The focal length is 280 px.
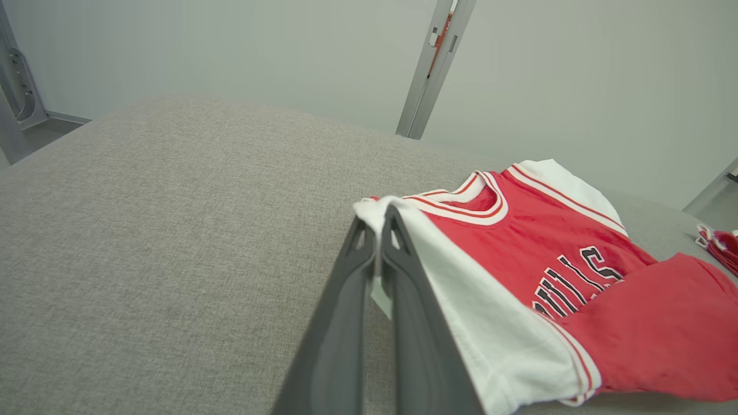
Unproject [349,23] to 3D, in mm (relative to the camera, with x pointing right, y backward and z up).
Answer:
(-42, -613, 386)

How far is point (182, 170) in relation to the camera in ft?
0.827

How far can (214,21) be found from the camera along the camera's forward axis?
61.3 centimetres

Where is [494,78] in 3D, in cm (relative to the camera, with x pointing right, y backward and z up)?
(30.4, -67.2, 28.9)

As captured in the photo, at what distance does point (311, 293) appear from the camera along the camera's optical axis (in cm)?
18.9

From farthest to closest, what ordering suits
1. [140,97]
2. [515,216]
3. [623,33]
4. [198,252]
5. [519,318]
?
[140,97]
[623,33]
[515,216]
[198,252]
[519,318]

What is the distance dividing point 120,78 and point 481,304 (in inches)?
37.40

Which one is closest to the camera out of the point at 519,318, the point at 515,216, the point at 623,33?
the point at 519,318

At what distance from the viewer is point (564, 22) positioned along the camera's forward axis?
0.598m

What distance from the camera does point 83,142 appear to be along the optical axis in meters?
0.266

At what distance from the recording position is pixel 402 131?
0.760 meters

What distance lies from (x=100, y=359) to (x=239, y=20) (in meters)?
0.691

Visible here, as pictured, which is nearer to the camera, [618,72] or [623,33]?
[623,33]

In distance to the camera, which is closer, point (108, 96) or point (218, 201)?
point (218, 201)

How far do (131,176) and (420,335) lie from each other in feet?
0.917

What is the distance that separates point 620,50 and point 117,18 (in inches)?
45.45

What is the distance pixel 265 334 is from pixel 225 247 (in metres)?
0.071

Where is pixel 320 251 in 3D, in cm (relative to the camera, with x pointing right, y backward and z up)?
(-3.7, -21.5, -4.1)

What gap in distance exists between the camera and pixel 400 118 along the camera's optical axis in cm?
73.9

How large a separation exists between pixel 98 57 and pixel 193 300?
0.844 m

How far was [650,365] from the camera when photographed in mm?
178

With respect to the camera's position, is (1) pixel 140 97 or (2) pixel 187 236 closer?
(2) pixel 187 236

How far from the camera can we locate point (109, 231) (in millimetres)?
190
